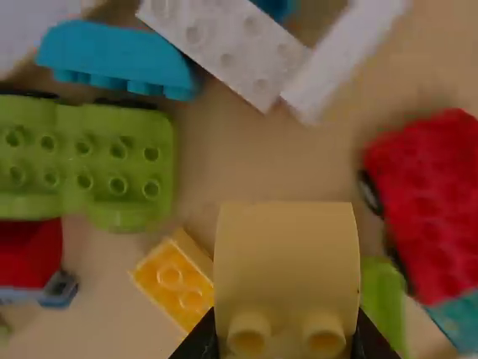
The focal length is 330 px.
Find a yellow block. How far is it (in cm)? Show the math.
Position in the image: (286, 254)
Opposite edges: (215, 303), (358, 303)
Apparent size = 358 − 215 = 143 px
True size ≈ 3.3 cm
Depth = focal length × true size ÷ apparent size = 330 × 3.3 ÷ 143 = 7.6 cm
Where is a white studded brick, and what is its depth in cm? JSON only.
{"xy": [228, 46], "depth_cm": 12.4}
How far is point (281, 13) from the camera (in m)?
0.135
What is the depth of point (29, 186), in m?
0.148
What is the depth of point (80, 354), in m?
0.202
